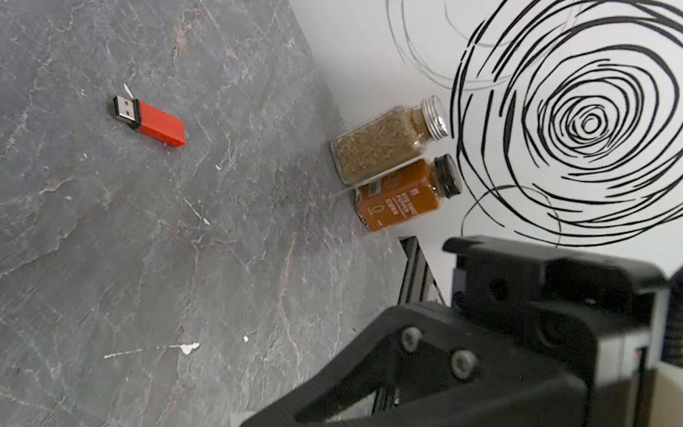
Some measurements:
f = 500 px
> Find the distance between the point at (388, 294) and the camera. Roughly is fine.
23 in.
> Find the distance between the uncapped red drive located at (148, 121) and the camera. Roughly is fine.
11 in.
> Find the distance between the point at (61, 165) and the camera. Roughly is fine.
9 in.
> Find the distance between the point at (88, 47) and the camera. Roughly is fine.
11 in.
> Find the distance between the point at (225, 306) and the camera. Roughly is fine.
12 in.
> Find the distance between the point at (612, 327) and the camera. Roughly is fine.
5 in.
